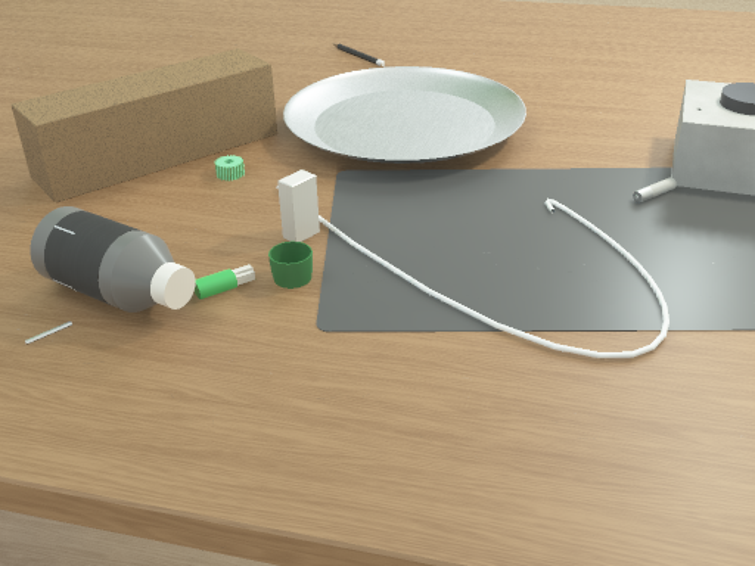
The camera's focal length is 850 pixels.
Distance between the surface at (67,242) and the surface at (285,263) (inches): 6
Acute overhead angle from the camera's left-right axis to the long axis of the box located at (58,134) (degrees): 38
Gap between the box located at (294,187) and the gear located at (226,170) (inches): 4
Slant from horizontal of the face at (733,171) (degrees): 90
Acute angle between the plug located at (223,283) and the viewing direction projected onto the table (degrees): 59
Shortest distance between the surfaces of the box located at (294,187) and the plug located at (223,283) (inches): 2
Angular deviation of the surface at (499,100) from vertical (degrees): 63
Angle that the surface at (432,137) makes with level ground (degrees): 0
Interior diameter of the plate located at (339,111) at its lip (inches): 10
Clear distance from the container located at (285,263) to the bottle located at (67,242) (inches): 2
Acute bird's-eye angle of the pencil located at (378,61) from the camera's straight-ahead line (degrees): 38
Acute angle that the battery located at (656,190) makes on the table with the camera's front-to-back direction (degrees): 57
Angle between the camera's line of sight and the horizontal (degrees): 34
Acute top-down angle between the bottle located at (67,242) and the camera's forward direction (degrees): 57
